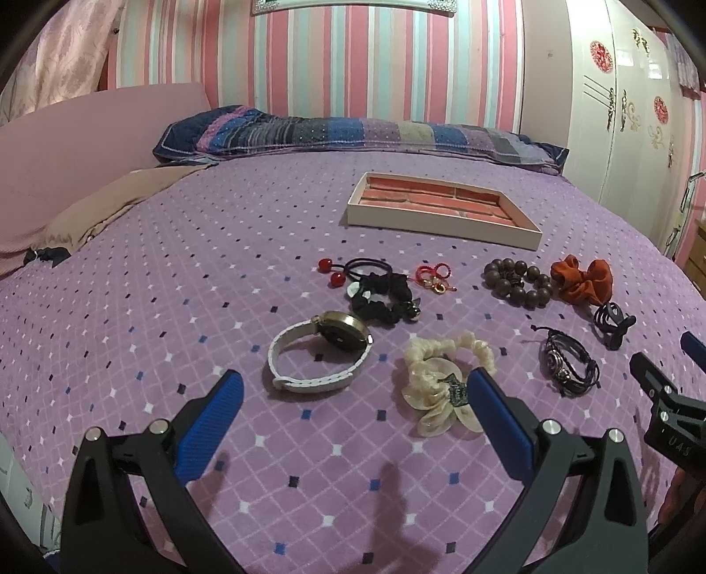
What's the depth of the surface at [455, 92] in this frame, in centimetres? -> About 137.9 cm from the camera.
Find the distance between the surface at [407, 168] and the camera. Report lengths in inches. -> Its depth is about 31.3 in.
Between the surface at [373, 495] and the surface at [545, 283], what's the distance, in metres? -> My estimate is 0.297 m.
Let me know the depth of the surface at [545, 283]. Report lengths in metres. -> Approximately 0.274 m.
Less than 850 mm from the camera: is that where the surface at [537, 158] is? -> No.
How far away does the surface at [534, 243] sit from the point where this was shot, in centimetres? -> It's 37.9 cm away.
